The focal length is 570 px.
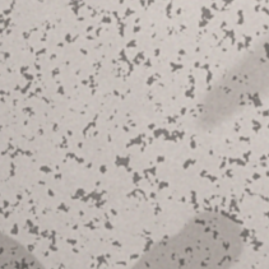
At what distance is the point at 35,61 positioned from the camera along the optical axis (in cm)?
33.3

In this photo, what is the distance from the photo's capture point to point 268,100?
0.315 metres

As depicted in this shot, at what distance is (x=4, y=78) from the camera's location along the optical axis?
33.4 centimetres

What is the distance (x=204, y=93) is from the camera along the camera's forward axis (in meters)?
0.319

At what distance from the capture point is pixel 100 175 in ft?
1.053
